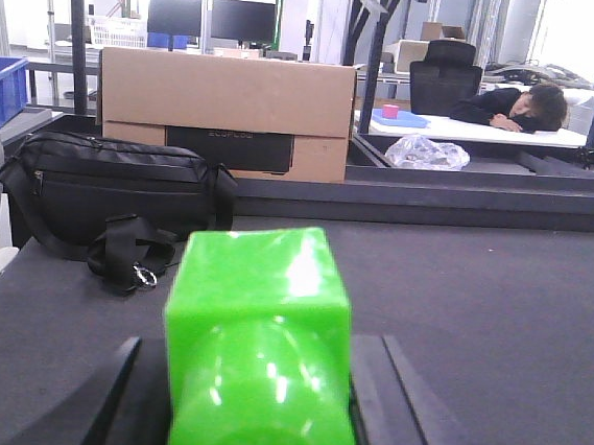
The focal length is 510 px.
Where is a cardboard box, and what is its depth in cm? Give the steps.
Pixel: (271, 118)
Endpoints: (102, 105), (350, 126)
Apparent size = √((350 - 102)² + (126 - 105)²) = 249 px
Actual size ≈ 44.0 cm
Distance from the camera = focal length × actual size / apparent size = 510 × 44.0 / 249 = 90.1 cm
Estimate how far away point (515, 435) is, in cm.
49.3
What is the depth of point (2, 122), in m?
1.427
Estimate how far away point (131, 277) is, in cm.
66.0
